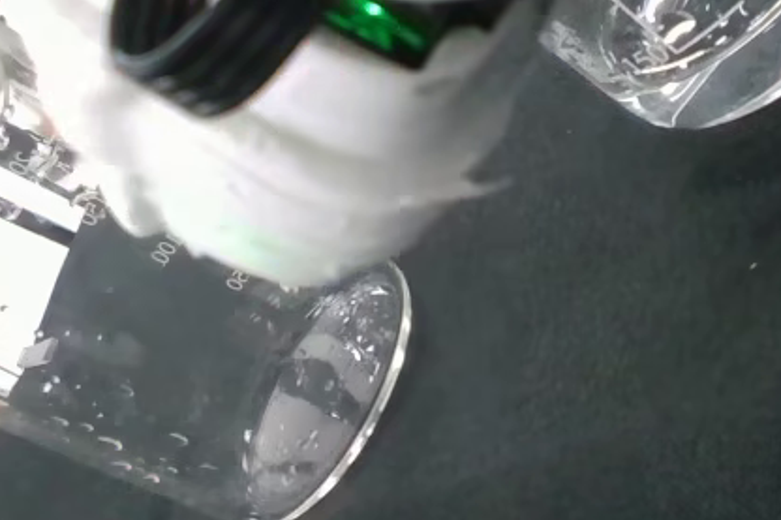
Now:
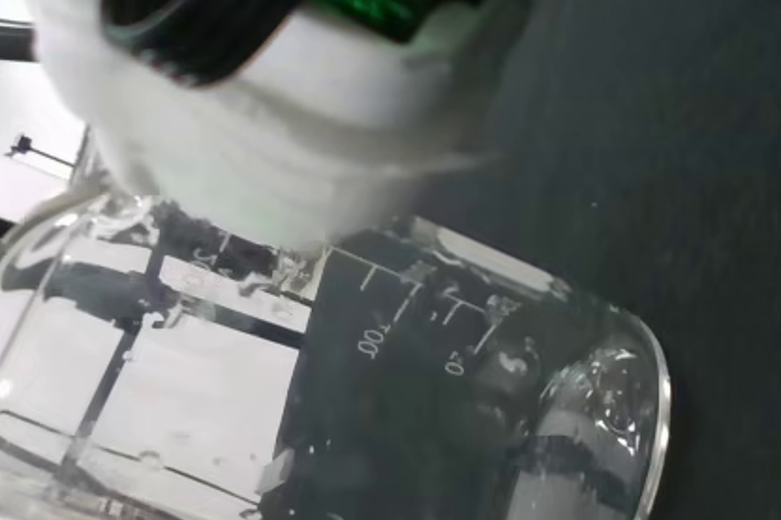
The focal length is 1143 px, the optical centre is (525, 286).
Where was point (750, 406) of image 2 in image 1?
[465, 339]
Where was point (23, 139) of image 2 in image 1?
out of view
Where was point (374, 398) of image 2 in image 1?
[169, 298]
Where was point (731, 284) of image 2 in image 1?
[468, 246]
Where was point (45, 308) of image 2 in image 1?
out of view
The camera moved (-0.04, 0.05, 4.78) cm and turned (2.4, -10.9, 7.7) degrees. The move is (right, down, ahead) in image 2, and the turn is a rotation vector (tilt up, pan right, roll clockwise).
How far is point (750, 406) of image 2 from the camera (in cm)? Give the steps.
In image 1: (465, 339)
Lens distortion: small
Corrected for the turn = (465, 339) rotated by (-2.4, 10.9, -7.7) degrees = (694, 381)
Parallax in x = 694 - 750 = -56 px
Pixels from centre = 694 - 525 = 169 px
Depth = (focal length * move right - pixels from centre * move ahead) / parallax = (1143 * (-0.04) - 169 * 4.78) / (-56) = (-45.72 - 807.82) / (-56) = -853.54 / (-56) = 15.2 cm
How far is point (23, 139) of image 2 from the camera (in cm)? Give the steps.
In image 1: out of view, so can't triangulate
Depth ~ 441.4 cm
